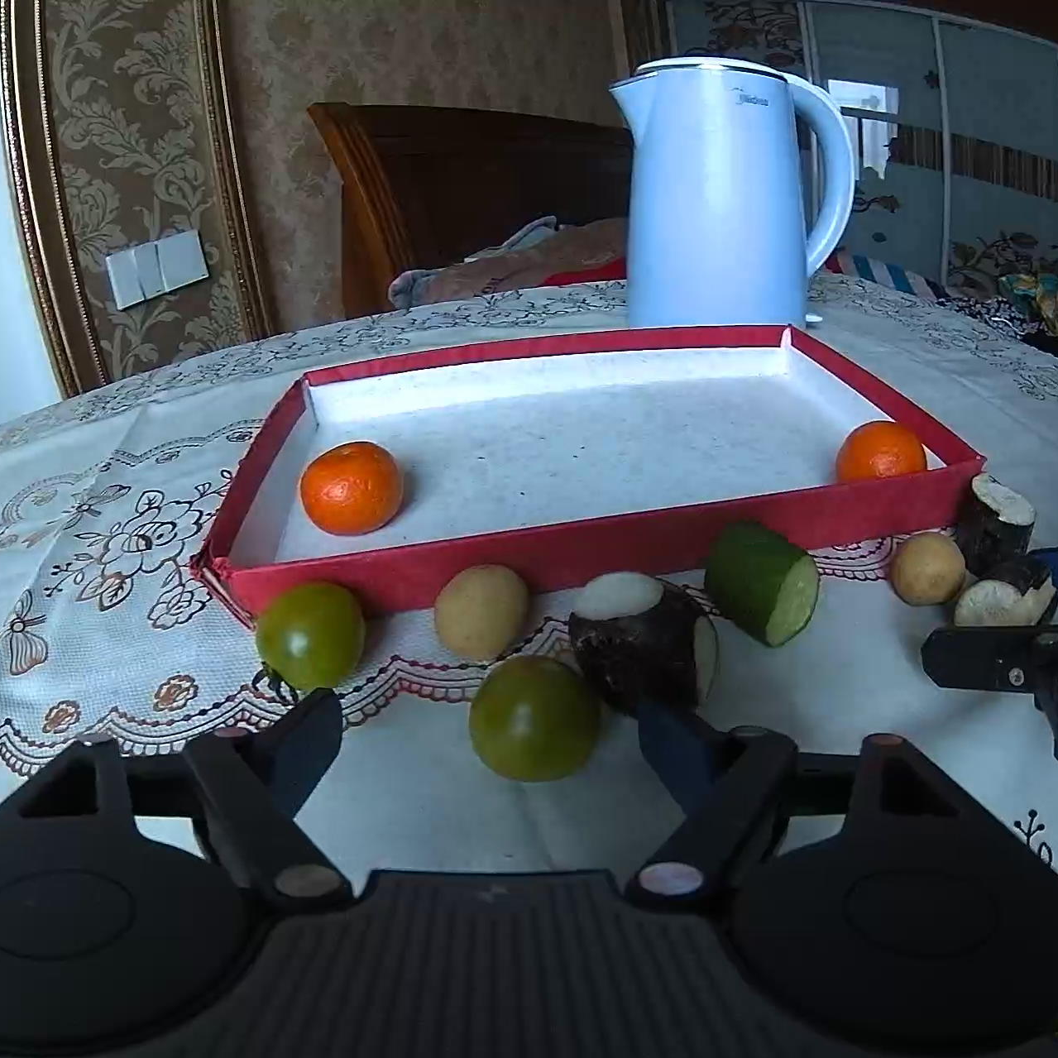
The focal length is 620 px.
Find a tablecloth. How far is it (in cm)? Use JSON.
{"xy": [43, 596], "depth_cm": 23.9}
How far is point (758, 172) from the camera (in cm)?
34.6
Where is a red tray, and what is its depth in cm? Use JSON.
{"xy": [663, 543], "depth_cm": 20.3}
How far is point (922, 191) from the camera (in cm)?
225.2
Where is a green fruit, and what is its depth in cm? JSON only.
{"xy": [535, 718], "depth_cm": 14.2}
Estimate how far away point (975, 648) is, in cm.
13.7
